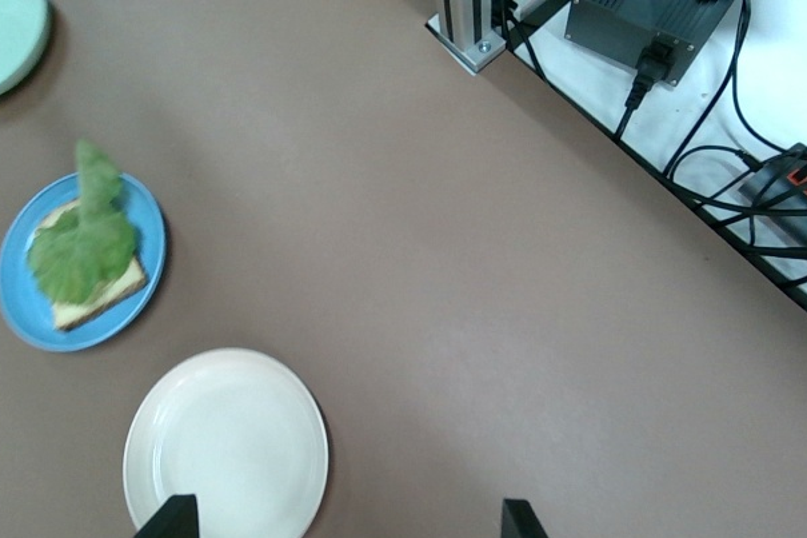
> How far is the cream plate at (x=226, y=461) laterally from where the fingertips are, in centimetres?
13.8 left
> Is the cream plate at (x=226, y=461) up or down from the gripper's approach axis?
down
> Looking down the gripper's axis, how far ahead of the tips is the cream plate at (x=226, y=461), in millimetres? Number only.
307
